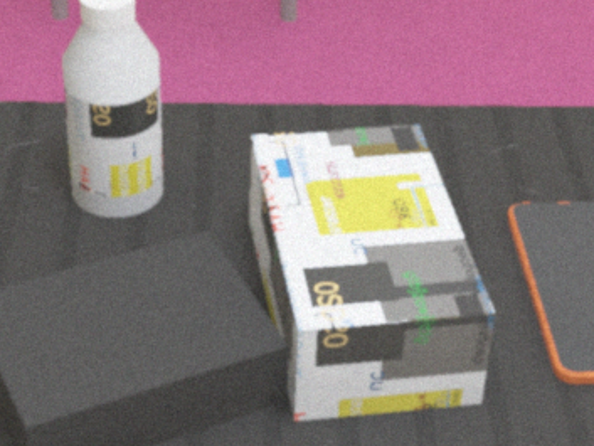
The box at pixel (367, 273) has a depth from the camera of 74.2 cm.
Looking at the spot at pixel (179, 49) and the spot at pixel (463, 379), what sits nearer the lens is the spot at pixel (463, 379).
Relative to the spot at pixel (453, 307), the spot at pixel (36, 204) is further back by 15.8 cm.
